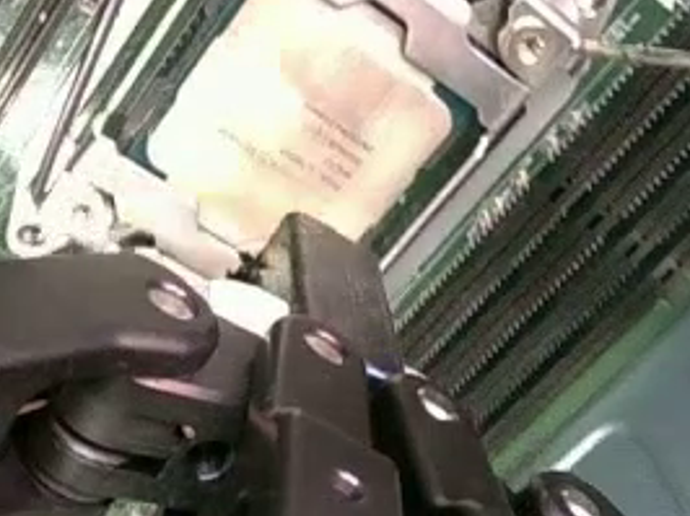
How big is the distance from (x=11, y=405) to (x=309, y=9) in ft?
0.330

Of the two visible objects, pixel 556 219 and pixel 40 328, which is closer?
pixel 40 328

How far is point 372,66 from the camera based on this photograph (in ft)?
0.590

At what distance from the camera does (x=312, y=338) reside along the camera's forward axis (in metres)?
0.121

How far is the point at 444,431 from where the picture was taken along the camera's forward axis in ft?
0.402

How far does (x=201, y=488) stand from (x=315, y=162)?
0.284ft

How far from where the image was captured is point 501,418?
0.737 feet

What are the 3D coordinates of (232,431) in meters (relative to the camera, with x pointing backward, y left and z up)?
(-0.111, 0.012, -0.019)

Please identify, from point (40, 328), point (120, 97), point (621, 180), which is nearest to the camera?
point (40, 328)

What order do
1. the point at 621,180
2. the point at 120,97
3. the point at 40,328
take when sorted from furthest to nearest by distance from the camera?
the point at 621,180
the point at 120,97
the point at 40,328

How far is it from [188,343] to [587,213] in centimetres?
11.3

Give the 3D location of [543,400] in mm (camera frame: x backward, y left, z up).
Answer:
(-224, -42, -31)

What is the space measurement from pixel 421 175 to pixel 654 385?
0.230 feet

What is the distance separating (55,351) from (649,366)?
0.156 meters

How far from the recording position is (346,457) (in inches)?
3.81

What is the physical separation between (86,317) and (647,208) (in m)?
0.135

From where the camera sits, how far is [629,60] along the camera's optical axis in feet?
0.633

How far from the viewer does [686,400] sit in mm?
209

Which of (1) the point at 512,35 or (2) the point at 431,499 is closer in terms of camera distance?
(2) the point at 431,499

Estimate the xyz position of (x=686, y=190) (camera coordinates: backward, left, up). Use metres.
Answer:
(-0.205, -0.064, 0.012)

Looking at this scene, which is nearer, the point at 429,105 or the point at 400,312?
the point at 429,105

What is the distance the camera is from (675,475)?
7.89 inches

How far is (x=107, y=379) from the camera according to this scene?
4.09 inches
